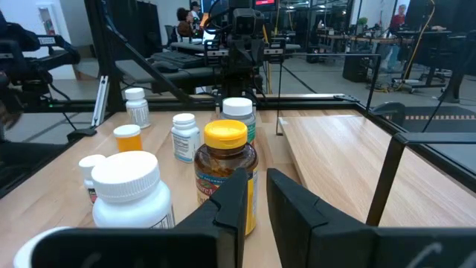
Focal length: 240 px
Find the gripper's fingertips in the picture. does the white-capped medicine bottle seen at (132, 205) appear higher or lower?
The white-capped medicine bottle seen at (132, 205) is lower in the picture.
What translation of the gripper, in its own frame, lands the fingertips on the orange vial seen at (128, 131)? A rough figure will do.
In the end effector's own frame, reaching the orange vial seen at (128, 131) takes a move of 0.20 metres to the left, 0.09 metres down and 0.31 metres forward.
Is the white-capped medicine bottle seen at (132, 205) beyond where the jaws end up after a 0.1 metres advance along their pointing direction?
no
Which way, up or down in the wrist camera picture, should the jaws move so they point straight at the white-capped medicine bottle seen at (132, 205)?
For pointing at the white-capped medicine bottle seen at (132, 205), the required shift in the wrist image is down.
